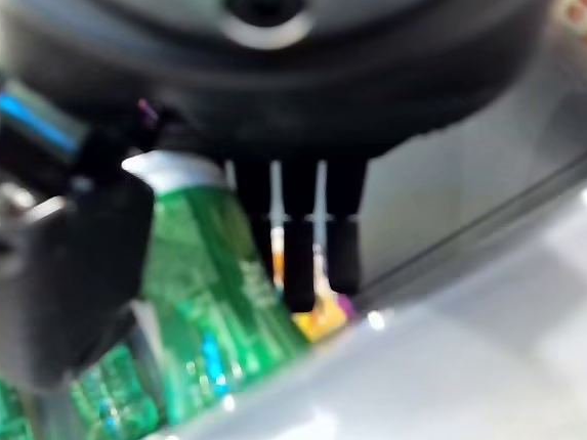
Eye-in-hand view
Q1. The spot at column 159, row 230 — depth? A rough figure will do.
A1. about 3in

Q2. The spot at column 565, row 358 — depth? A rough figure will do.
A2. about 2in

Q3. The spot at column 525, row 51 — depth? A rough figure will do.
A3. about 3in

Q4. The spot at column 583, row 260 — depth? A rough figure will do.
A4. about 3in

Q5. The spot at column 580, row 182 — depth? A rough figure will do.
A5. about 9in

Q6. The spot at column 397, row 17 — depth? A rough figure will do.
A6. about 2in

